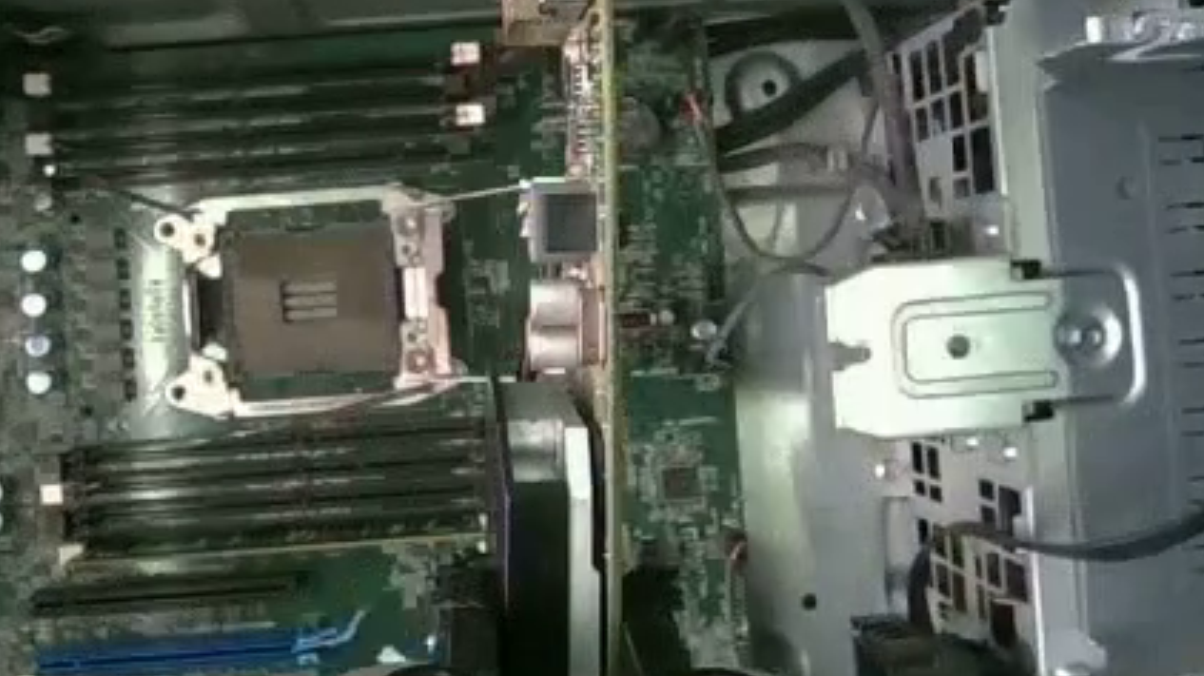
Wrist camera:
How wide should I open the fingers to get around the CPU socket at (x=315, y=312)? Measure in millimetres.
84 millimetres
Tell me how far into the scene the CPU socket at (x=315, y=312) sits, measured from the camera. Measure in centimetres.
38 centimetres
